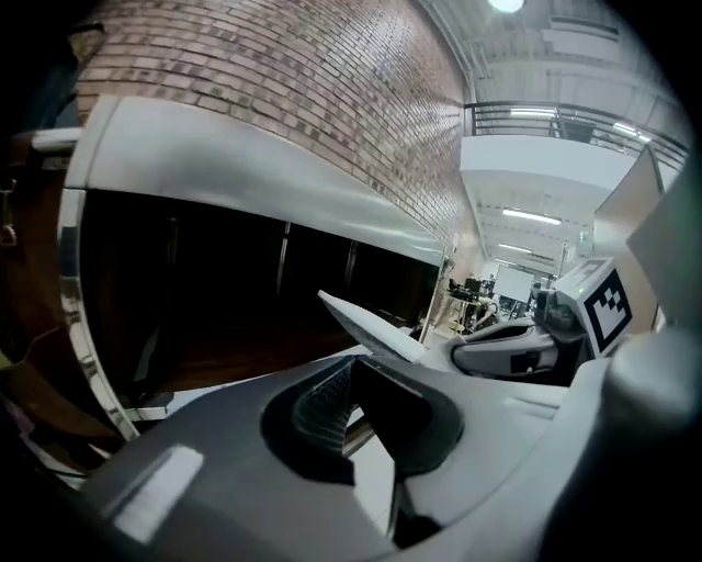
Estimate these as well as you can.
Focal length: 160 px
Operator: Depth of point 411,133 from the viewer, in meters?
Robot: Approximately 1.017 m
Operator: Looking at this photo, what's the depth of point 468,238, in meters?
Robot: Approximately 3.273 m
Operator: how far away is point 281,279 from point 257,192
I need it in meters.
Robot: Approximately 0.521 m
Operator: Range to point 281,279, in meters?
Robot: Approximately 0.608 m
